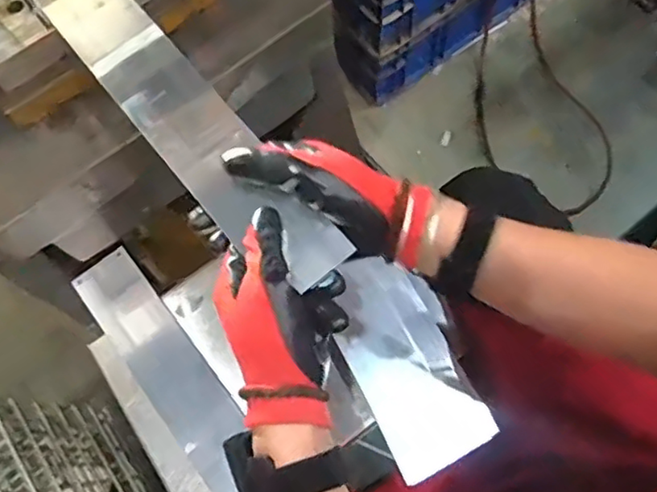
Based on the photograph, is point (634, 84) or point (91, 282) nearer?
point (91, 282)

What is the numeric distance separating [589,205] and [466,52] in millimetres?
406

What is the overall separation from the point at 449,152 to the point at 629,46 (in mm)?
456

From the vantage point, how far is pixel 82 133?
1.714ft

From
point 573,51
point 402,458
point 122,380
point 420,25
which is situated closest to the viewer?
point 402,458

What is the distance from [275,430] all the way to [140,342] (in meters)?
0.285

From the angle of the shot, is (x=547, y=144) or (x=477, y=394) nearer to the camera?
(x=477, y=394)

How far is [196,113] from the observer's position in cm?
45.3

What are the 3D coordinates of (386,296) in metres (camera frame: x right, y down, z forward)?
(0.056, 0.047, 0.588)

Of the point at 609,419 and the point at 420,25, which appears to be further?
the point at 420,25

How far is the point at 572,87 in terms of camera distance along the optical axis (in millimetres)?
1245

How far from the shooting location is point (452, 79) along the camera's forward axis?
1.284 meters

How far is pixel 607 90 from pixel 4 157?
112.9 centimetres

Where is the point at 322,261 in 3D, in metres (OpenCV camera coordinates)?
(-0.004, 0.010, 0.419)

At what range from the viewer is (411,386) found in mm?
565

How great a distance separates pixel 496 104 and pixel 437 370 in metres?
0.846

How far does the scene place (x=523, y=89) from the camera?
1.264 metres

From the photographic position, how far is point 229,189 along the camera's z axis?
436 millimetres

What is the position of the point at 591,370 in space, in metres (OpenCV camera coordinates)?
(0.200, 0.094, 0.468)

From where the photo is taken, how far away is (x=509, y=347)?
0.508 m

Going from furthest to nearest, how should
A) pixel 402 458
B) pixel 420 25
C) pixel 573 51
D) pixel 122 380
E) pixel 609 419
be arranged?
pixel 573 51, pixel 420 25, pixel 122 380, pixel 402 458, pixel 609 419

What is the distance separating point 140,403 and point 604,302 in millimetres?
428

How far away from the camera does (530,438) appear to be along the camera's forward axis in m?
0.533
